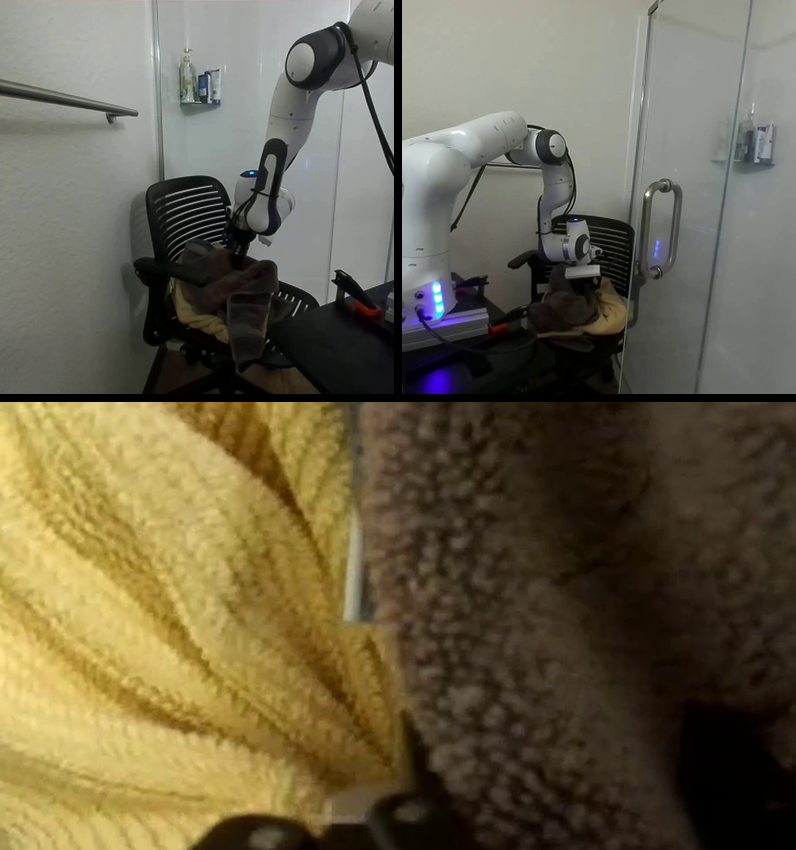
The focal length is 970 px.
Please give distance of the yellow cloth located at (143, 539) from the spot at pixel (21, 435). Report lengths in meters. Roughly is fine. Format: JSON
Answer: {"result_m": 0.03}
How far are the spot at pixel (587, 579) and the spot at pixel (390, 830) from each other? Report lengths in meters. Roughly is fine. Format: JSON
Answer: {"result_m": 0.05}
The spot at pixel (390, 830) vs the spot at pixel (21, 435), which is nearer the lens? Format: JSON
Answer: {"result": "spot at pixel (390, 830)"}
Is it the case that the spot at pixel (513, 685) is closer to the camera than the yellow cloth located at (143, 539)? Format: JSON
Answer: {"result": true}
The spot at pixel (277, 522) and the spot at pixel (587, 579): which one is nearer to the camera? Format: JSON
Answer: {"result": "spot at pixel (587, 579)"}
is the spot at pixel (344, 594) more distant from the lens than the spot at pixel (700, 570)
Format: JSON
Answer: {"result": true}
Work out how far the spot at pixel (344, 594) is from the spot at pixel (277, 522). Report lengths in meters. Roughly is fine. Format: JSON
Answer: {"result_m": 0.02}
